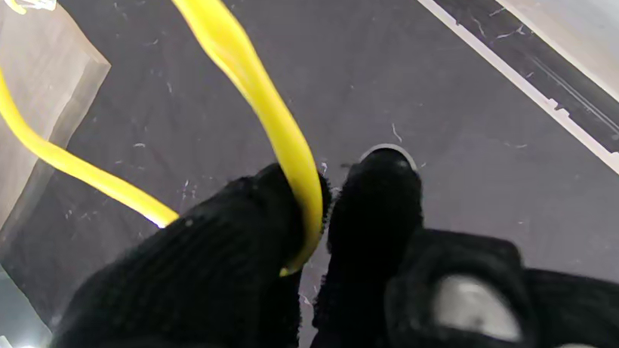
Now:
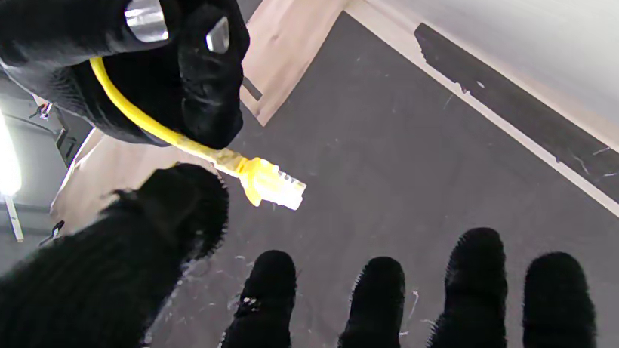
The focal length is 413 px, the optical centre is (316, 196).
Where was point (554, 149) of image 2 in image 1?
[455, 11]
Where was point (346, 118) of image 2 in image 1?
out of view
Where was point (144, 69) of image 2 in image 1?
out of view
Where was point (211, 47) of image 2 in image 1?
moved
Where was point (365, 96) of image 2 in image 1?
out of view
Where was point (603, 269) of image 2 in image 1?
[490, 128]
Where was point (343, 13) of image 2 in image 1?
out of view
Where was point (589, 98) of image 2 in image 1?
out of view
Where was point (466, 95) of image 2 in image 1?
out of view
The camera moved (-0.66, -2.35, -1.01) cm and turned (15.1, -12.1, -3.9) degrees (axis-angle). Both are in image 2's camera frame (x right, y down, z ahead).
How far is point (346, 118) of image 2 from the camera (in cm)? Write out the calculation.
Match in image 1: out of view, so can't triangulate
Depth ≈ 76.8 cm
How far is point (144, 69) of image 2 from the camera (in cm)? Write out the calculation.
Match in image 1: out of view, so can't triangulate
Depth ≈ 18.6 cm
